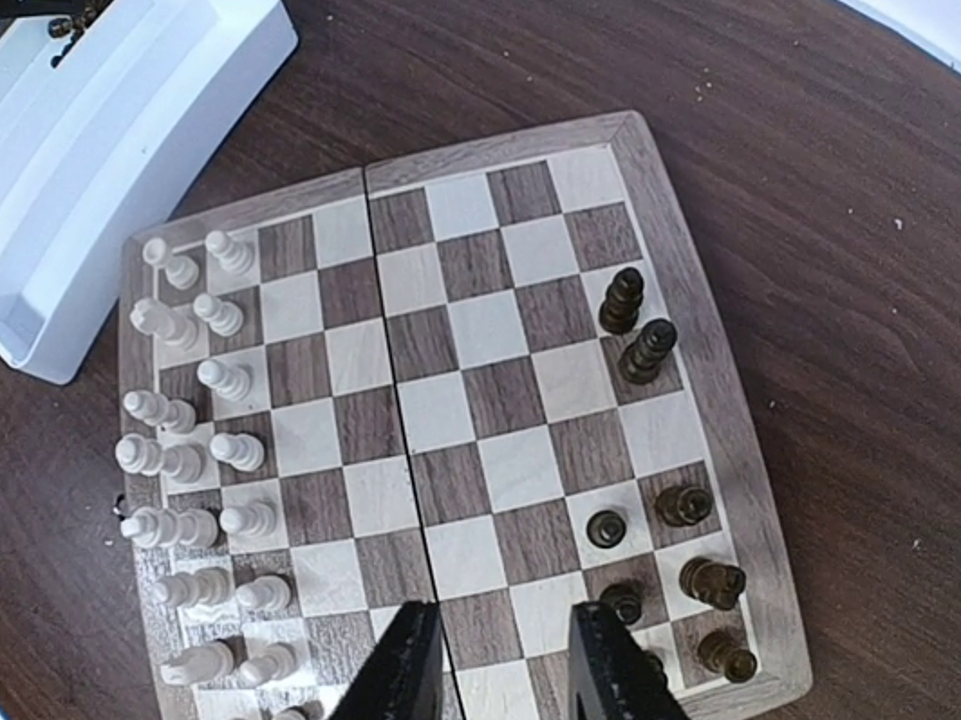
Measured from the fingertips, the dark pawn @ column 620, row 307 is 6.3 inches away.
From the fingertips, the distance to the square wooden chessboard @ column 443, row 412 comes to 6.3 inches.
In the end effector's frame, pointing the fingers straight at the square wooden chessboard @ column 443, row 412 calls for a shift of 0.9 inches left and 2.1 inches down.
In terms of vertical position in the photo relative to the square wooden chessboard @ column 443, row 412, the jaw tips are further down.
